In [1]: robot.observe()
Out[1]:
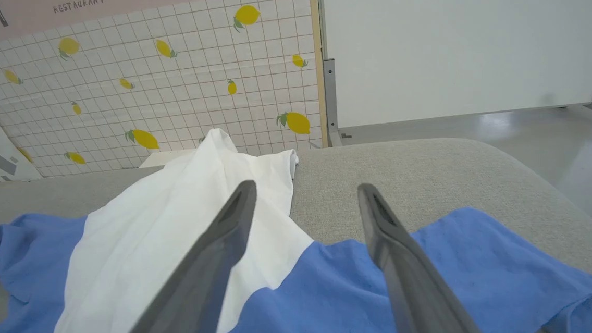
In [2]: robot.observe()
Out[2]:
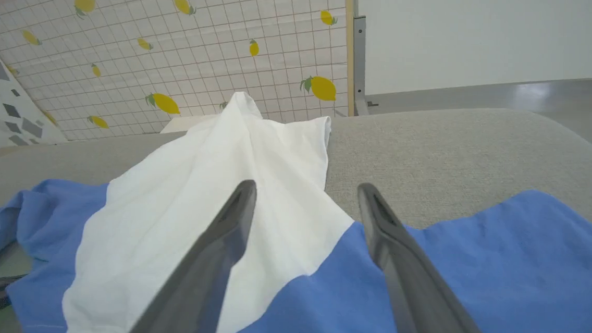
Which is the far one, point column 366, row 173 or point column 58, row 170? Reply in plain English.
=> The farther one is point column 58, row 170.
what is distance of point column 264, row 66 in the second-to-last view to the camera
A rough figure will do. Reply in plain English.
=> I'd estimate 825 millimetres.
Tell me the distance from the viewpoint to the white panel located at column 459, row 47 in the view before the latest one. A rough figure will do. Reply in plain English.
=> 893 millimetres, roughly.
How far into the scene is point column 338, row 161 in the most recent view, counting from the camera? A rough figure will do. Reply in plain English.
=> 304 millimetres or so.
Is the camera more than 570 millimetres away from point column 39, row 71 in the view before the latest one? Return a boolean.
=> True
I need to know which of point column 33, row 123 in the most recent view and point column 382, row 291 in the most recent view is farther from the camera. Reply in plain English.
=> Point column 33, row 123 in the most recent view, I'd say.
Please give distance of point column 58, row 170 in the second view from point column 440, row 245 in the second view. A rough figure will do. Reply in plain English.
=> 518 millimetres
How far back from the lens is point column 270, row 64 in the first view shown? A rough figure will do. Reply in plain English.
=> 821 millimetres or so.
